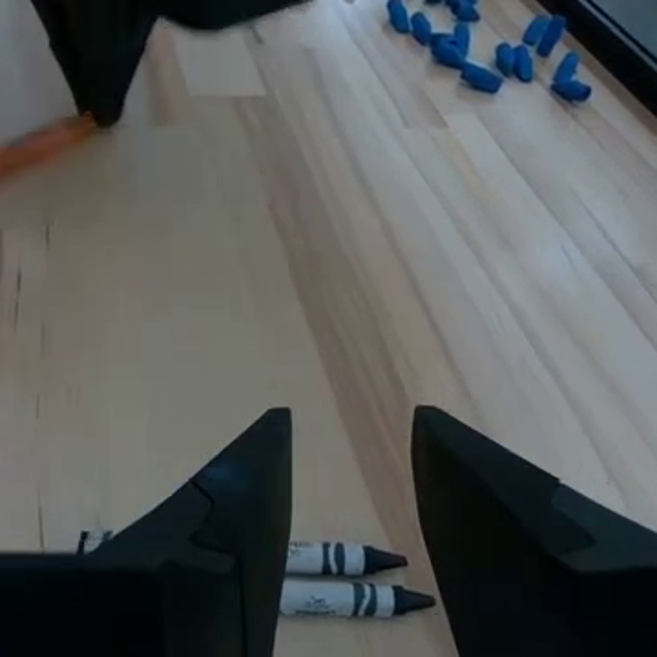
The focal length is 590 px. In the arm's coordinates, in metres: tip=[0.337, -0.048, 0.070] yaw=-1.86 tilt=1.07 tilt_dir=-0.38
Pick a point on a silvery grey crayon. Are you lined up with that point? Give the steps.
Silvery grey crayon: at (311, 599)
Where the gripper would land if it went straight down: (286, 571)
Gap right in the picture ≈ 0.007 m
Gap up in the picture ≈ -0.008 m
Picture right, in the arm's axes = (cos(yaw), sin(yaw)) = (cos(-1.86), sin(-1.86)) = (-0.285, -0.958)
Picture up, in the arm's axes = (-sin(yaw), cos(yaw)) = (0.958, -0.285)
Move = gap right × picture right + gap up × picture up = 0.007 × (-0.285, -0.958) + (-0.008) × (0.958, -0.285) = (-0.010, -0.004) m
New position = tip + move = (0.337, -0.048) + (-0.010, -0.004) = (0.327, -0.052) m
Distance to move = √((-0.010)² + (-0.004)²) = 0.011 m
Lined up (within 0.02 m)? 0.011 < 0.02, so yes
